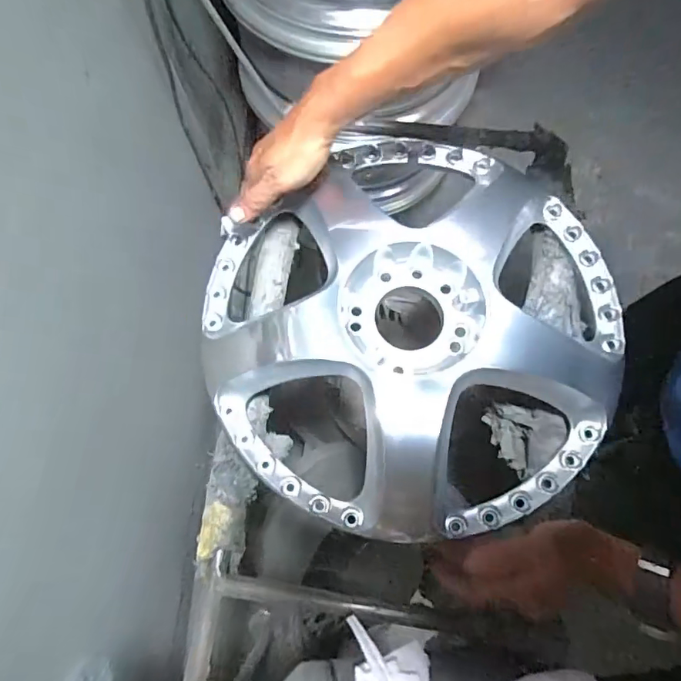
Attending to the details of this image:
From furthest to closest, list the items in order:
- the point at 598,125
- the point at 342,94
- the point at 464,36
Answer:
the point at 598,125 → the point at 342,94 → the point at 464,36

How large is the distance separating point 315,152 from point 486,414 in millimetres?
351

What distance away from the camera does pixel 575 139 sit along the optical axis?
1.318 m

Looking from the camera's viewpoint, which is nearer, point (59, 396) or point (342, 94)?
point (342, 94)

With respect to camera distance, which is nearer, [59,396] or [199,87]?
[59,396]

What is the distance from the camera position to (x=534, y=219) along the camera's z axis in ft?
1.795

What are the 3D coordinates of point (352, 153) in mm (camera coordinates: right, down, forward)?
(14, -216, 565)

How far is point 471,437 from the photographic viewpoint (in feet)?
2.602

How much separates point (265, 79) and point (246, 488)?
2.317 feet

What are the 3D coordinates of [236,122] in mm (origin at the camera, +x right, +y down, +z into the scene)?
(-228, -479, 1076)

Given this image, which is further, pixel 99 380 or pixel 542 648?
pixel 99 380

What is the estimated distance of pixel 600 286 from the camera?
51.9cm

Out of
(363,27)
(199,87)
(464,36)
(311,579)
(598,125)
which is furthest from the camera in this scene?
(598,125)

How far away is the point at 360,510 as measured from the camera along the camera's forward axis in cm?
46.3

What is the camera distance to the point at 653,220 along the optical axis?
1338 mm

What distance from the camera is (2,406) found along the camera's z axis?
2.503 ft

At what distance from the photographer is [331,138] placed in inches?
17.89

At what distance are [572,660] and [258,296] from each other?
1.532 ft

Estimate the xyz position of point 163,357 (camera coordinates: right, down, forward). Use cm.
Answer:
(-32.4, 3.2, 89.5)

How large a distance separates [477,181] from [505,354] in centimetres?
22.2

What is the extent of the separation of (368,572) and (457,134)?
0.682 metres

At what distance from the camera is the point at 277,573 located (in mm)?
785

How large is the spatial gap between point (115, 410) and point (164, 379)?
97mm
